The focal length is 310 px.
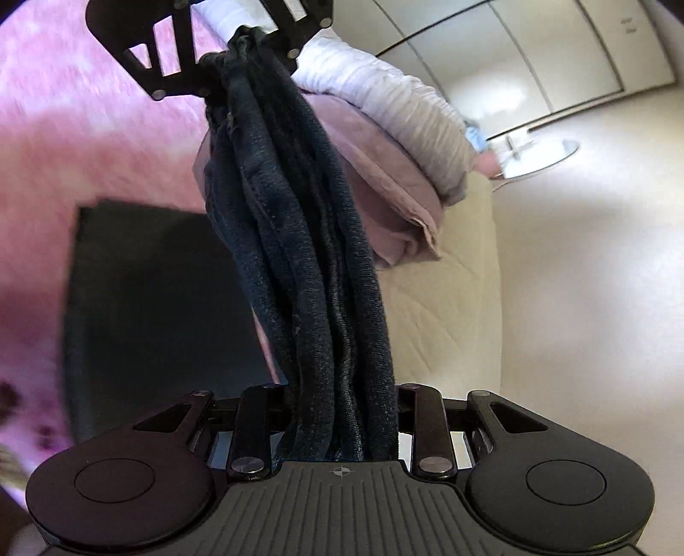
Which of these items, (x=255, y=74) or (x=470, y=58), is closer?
(x=255, y=74)

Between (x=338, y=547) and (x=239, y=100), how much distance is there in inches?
5.14

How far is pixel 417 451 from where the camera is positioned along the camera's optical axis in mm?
62

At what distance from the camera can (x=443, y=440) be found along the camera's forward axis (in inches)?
2.55

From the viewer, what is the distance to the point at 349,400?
9.1cm

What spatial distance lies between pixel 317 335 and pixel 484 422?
0.172 feet

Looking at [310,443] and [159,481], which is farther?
[310,443]

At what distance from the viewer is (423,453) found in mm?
61

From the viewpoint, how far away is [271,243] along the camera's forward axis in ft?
0.318

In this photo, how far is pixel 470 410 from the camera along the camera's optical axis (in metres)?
0.082

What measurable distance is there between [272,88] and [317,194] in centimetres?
5.2

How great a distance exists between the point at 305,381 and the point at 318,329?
0.051 ft

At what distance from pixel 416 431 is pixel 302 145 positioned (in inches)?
3.78

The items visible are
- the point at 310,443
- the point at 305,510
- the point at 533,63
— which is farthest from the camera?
the point at 533,63

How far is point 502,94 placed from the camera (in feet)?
6.537

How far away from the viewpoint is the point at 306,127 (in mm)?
100

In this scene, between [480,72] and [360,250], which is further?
[480,72]

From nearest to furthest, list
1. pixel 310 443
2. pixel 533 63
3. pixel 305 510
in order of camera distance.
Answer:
pixel 305 510 → pixel 310 443 → pixel 533 63

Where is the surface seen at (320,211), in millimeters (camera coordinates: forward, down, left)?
(98, -26, 4)

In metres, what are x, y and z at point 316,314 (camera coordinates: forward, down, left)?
(0.090, 0.006, 0.005)

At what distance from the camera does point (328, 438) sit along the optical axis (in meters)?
0.088

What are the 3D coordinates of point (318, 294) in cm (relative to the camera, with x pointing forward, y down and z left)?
(9.1, 0.0, 0.4)

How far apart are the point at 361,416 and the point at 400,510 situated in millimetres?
48
